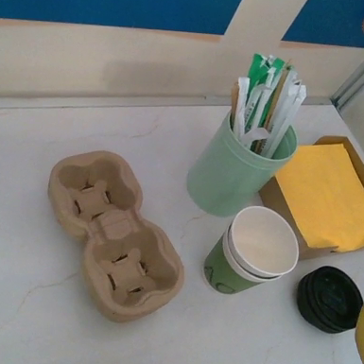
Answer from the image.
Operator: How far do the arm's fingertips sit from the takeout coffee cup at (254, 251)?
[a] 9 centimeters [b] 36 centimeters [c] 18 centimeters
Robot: b
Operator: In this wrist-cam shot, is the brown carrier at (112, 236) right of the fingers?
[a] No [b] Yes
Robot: a
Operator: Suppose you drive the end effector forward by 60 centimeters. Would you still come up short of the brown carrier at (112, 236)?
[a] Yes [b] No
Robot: b
